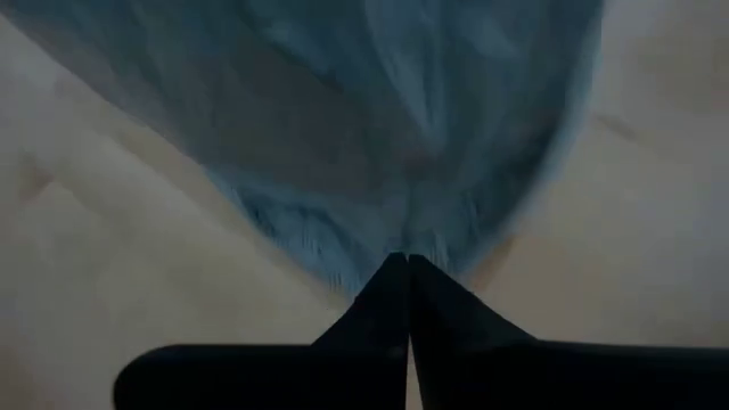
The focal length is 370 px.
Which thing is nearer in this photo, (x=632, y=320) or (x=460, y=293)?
(x=460, y=293)

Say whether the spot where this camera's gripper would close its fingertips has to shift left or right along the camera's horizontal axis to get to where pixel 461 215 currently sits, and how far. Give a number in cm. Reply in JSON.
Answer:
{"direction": "right", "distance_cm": 4.5}

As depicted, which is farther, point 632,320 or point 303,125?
point 303,125

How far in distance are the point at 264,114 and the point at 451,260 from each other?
0.16 m

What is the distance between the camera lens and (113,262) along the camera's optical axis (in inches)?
9.21

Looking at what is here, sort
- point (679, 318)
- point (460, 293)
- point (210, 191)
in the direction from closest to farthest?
point (460, 293) → point (679, 318) → point (210, 191)

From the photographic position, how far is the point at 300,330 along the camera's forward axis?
0.659 ft

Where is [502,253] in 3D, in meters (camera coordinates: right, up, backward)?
(0.075, -0.024, -0.200)

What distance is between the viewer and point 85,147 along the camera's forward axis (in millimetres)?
268

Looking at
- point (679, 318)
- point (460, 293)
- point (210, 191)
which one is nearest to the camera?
point (460, 293)

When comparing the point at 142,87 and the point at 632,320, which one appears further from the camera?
the point at 142,87

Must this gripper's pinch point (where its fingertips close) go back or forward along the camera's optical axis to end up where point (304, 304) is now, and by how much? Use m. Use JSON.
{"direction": "forward", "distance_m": 0.097}

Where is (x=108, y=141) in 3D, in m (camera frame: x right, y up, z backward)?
(-0.188, 0.049, -0.267)

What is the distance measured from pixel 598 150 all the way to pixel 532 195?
0.152 feet

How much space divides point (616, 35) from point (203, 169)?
0.28 metres

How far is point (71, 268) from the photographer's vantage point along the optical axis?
9.33 inches

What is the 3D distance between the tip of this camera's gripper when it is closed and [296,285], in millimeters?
116

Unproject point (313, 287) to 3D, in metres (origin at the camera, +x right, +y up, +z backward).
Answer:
(-0.029, -0.045, -0.210)

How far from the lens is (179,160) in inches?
10.00

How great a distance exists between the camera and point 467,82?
9.20 inches

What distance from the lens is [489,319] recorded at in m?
0.07

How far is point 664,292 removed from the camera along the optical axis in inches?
7.07

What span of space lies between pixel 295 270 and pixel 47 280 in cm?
16.7

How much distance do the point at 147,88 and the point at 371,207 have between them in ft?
0.66

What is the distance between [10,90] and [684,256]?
18.88 inches

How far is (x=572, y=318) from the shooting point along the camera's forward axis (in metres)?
0.18

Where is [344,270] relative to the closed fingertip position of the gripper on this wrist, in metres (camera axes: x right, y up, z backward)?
(-0.023, -0.017, -0.103)
